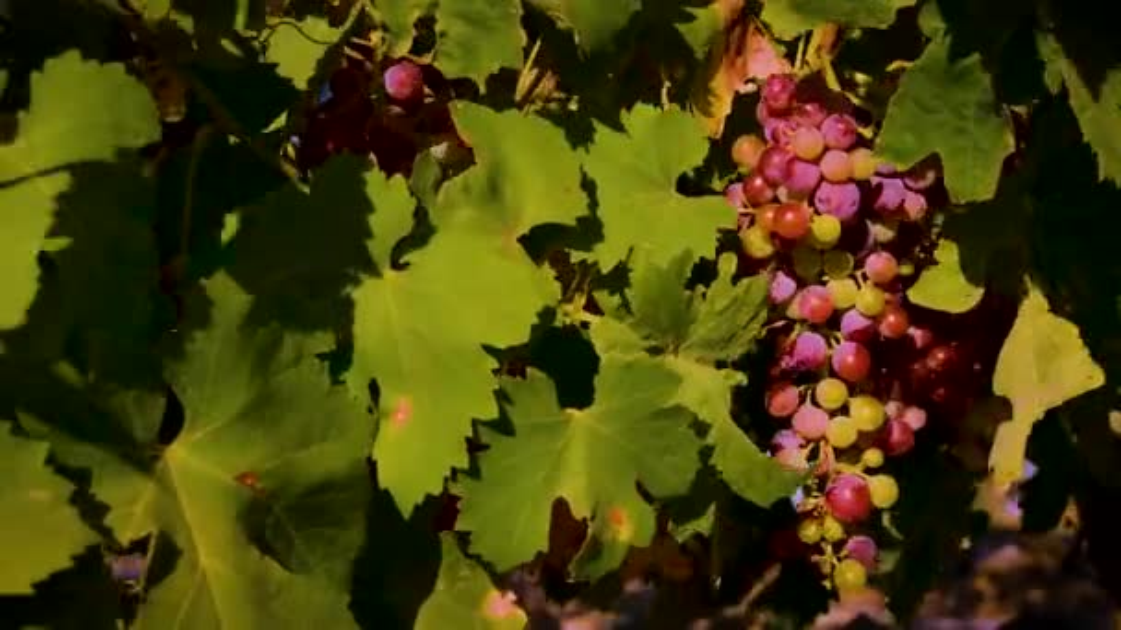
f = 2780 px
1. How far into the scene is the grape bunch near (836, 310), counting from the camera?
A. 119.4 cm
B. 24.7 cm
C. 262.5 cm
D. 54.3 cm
A
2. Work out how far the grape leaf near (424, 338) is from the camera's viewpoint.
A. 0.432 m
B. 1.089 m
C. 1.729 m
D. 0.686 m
B
